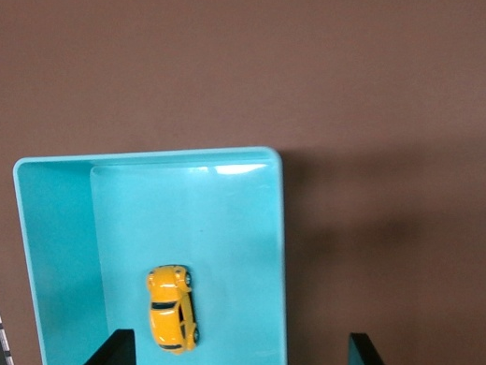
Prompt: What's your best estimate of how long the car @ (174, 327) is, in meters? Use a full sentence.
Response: The span of the car @ (174, 327) along its longest direction is 0.103 m.

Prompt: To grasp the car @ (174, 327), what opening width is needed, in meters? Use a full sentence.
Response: The real-world width of the car @ (174, 327) is close to 0.047 m.

